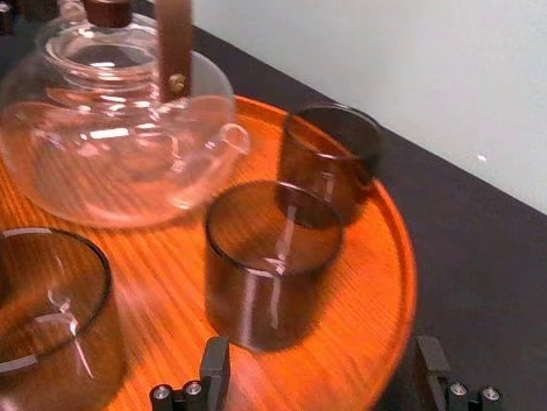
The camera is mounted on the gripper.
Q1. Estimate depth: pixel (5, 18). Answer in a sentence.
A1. Pixel (5, 18) lies at roughly 26.6 centimeters from the camera.

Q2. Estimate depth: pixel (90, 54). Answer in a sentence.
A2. Pixel (90, 54) lies at roughly 25.9 centimeters from the camera.

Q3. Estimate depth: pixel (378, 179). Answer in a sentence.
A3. Pixel (378, 179) lies at roughly 37.1 centimeters from the camera.

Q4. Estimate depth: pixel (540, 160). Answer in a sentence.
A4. Pixel (540, 160) lies at roughly 35.3 centimeters from the camera.

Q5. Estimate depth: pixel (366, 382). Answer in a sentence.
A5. Pixel (366, 382) lies at roughly 22.3 centimeters from the camera.

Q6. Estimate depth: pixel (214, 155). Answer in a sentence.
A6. Pixel (214, 155) lies at roughly 27.0 centimeters from the camera.

